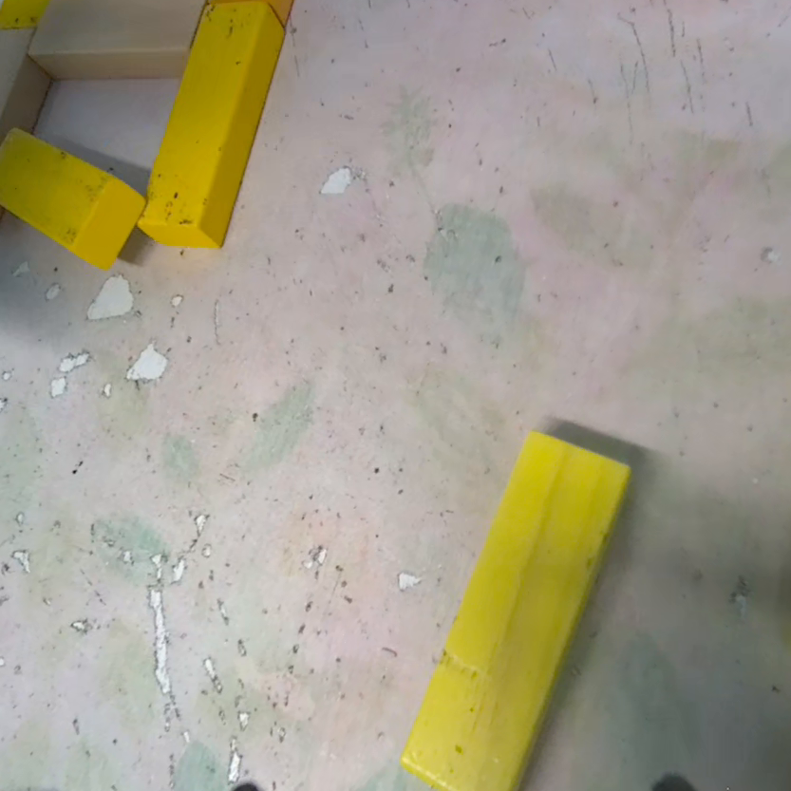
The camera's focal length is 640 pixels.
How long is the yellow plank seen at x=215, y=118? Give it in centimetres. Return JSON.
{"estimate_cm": 9.5}

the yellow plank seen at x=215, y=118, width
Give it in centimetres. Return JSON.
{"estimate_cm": 3.3}

